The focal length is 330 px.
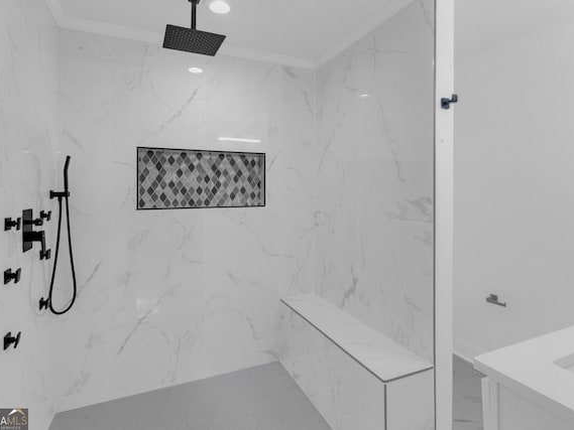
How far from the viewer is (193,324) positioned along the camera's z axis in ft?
8.27

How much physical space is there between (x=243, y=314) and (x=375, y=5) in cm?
238

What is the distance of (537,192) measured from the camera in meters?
2.39

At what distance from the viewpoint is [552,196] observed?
230 centimetres

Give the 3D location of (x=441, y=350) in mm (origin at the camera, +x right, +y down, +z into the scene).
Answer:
(815, 720, 1733)

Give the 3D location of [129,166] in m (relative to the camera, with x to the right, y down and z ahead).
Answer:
(-1.11, -0.34, 2.31)

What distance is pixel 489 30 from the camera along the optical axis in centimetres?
239

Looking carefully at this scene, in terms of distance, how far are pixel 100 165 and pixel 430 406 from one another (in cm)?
248

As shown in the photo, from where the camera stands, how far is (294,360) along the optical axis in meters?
2.57

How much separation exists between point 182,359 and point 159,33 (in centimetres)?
239

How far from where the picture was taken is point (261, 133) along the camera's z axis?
2.70 meters

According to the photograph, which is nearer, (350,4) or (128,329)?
(350,4)

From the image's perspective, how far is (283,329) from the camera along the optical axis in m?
2.77

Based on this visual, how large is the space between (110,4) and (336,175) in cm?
186

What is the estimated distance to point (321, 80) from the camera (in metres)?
2.84

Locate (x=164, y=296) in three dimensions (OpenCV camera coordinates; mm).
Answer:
(-907, 607, 2432)

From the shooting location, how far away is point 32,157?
167cm

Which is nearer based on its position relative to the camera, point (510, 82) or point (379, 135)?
point (379, 135)

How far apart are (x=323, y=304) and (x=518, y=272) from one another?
59.5 inches

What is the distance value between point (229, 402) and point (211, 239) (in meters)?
1.17

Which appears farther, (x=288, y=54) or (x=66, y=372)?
(x=288, y=54)
